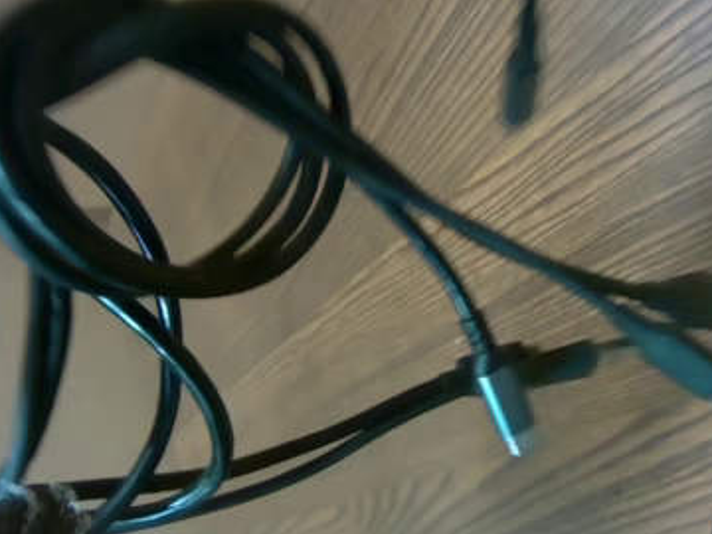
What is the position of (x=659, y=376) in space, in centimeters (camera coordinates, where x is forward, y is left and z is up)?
(31.0, -15.3, -5.5)

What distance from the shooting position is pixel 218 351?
2.542 ft

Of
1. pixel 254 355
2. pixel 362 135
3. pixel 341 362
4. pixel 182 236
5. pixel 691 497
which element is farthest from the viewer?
pixel 182 236

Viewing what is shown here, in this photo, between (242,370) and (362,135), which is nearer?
(362,135)

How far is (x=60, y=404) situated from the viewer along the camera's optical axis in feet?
3.221

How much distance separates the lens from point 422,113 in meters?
0.423

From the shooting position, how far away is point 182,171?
0.783 m

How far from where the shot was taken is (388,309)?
485 mm

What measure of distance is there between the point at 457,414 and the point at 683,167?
22.7 cm

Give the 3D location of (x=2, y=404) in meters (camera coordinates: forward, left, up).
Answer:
(0.946, 0.504, -0.198)

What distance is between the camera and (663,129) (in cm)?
29.0

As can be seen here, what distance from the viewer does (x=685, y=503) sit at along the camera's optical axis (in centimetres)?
30.5

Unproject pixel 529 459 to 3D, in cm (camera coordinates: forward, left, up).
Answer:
(38.8, -10.8, -12.0)

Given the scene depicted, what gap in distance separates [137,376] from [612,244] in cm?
89.0

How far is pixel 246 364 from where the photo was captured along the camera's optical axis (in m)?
0.715

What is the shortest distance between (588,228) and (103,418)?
873 millimetres

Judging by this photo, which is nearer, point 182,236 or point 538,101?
point 538,101

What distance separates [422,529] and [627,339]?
25.4 cm

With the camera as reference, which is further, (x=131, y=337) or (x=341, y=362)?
(x=131, y=337)

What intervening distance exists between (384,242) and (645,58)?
0.758 feet

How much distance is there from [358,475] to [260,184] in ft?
0.936

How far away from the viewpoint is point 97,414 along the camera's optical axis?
997 millimetres

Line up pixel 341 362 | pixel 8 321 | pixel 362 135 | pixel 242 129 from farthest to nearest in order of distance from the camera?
pixel 8 321 → pixel 242 129 → pixel 341 362 → pixel 362 135
